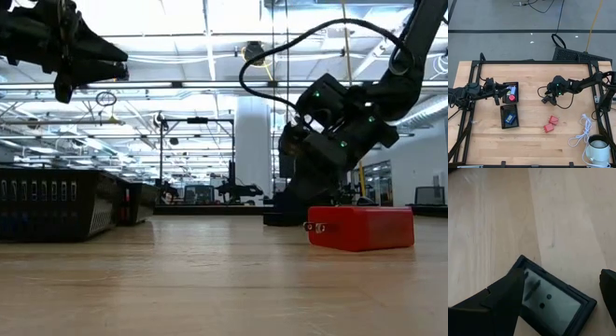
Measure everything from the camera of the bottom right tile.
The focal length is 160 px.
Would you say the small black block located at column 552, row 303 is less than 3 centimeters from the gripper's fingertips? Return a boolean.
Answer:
True
